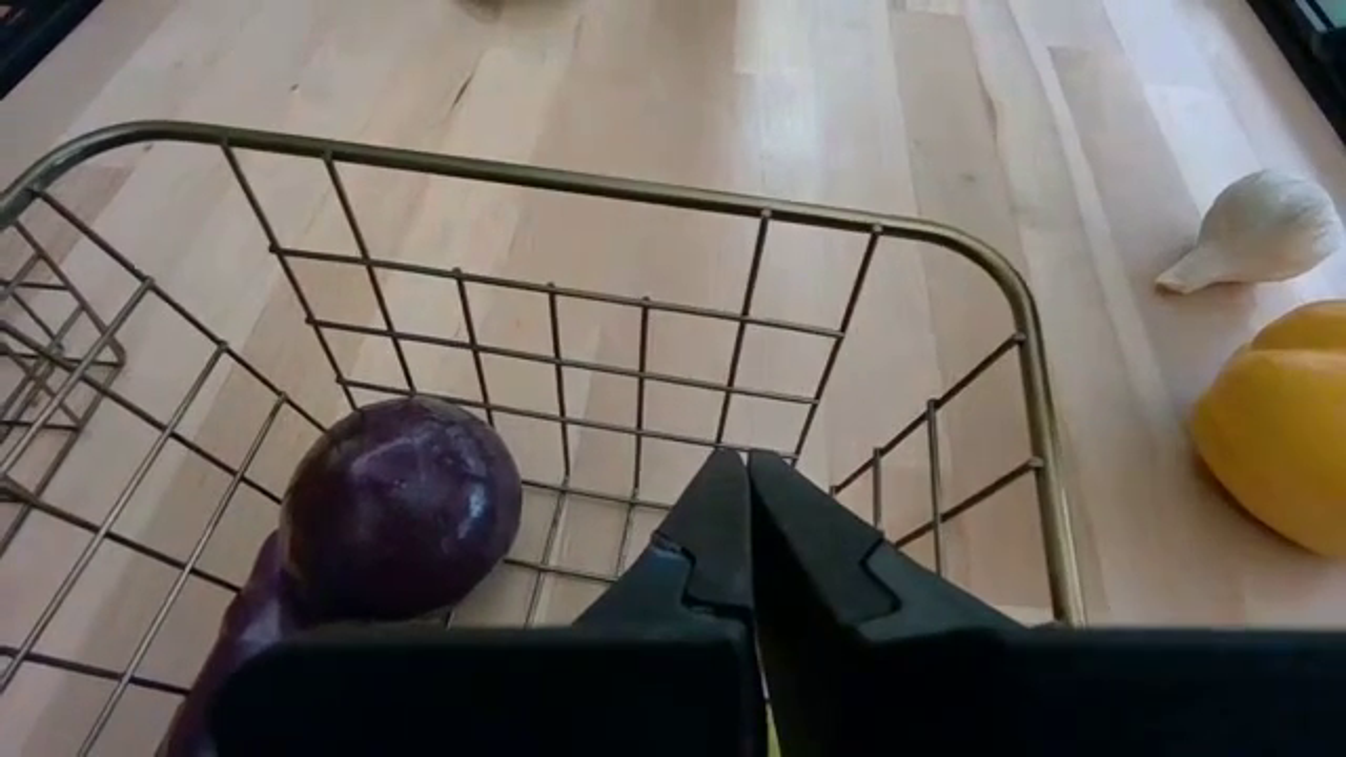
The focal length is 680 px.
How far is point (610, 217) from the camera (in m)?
0.322
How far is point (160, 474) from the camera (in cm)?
24.2
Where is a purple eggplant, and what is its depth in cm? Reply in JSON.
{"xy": [404, 493], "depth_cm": 18.6}
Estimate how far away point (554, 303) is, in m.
0.181
